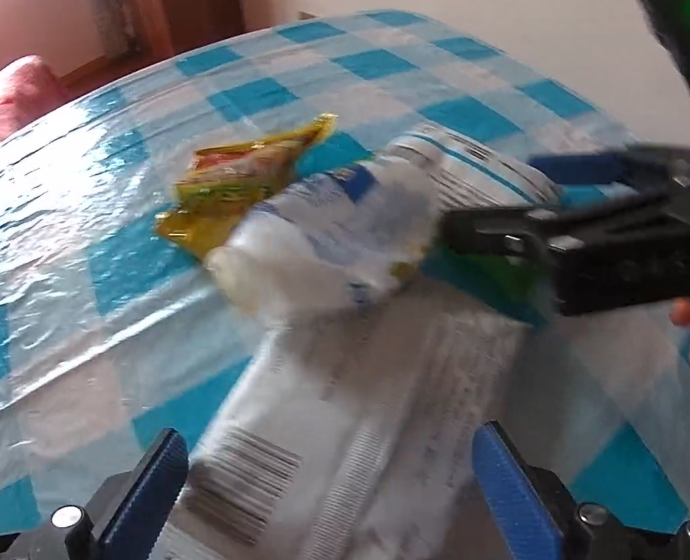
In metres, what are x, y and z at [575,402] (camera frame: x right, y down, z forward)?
(0.093, 0.047, 0.140)

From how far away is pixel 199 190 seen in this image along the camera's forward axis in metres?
0.166

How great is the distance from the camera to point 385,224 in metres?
0.146

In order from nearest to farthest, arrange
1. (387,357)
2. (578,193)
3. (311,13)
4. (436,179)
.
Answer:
(387,357)
(436,179)
(578,193)
(311,13)

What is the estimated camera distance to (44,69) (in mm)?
1041

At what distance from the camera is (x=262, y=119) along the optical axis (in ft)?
0.852

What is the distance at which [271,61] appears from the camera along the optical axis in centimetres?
32.5

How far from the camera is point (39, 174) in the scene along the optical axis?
0.803 ft

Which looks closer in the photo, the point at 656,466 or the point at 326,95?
the point at 656,466

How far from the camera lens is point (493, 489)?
0.089 metres

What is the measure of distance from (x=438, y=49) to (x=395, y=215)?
29.0 centimetres

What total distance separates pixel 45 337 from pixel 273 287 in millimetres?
129

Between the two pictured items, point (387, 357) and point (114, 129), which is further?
point (114, 129)

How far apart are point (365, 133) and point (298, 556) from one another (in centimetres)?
22.9

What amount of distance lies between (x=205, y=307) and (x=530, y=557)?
0.150m

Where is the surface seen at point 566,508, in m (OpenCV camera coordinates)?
(0.047, 0.047, 0.067)

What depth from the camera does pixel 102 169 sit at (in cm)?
23.7

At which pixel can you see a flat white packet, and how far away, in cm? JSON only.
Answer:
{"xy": [356, 472], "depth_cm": 10.5}
